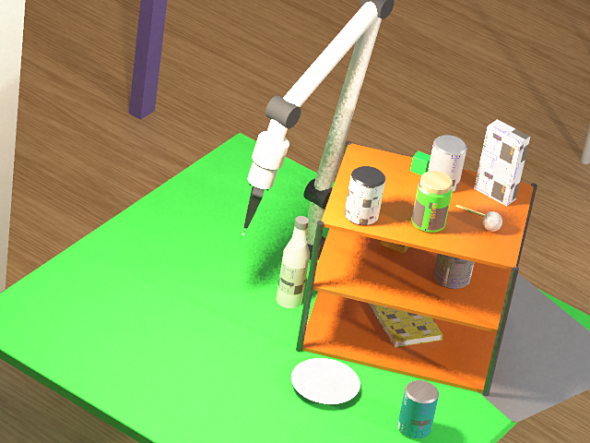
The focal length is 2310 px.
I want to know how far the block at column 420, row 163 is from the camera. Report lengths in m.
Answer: 5.12 meters.
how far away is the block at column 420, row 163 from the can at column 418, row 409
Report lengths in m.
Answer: 0.57 meters.
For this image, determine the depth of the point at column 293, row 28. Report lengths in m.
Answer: 7.39 meters.
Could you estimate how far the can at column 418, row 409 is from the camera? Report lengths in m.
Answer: 4.91 meters.
